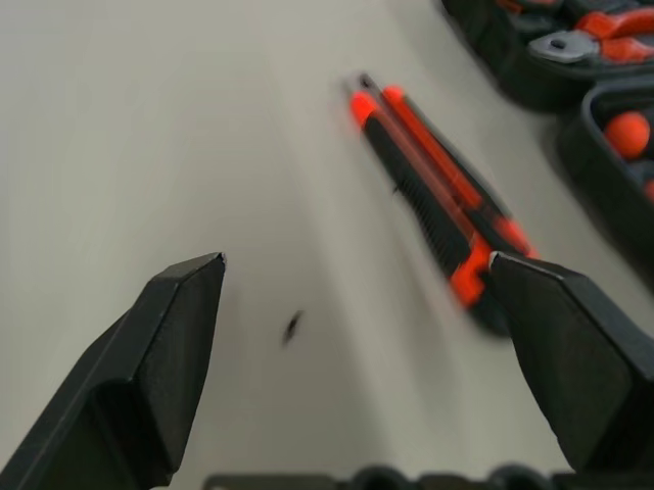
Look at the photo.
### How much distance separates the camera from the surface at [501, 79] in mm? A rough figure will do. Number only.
219

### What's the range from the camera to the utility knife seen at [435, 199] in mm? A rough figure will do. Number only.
165

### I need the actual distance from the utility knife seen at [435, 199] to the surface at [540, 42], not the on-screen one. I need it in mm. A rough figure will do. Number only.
121

